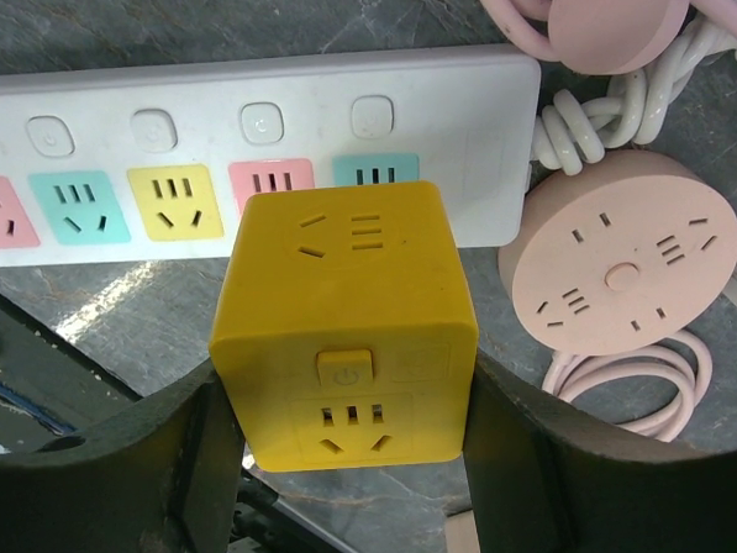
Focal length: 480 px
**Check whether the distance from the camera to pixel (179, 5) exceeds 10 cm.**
yes

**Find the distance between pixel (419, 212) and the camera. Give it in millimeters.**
Close to 130 mm.

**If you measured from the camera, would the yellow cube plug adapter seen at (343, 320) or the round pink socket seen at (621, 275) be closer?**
The yellow cube plug adapter sits closer.

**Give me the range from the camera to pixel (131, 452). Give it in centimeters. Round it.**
7 cm.

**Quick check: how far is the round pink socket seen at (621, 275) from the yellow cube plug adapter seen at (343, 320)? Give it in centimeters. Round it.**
Close to 17 cm.

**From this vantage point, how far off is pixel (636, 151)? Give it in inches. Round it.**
8 in.

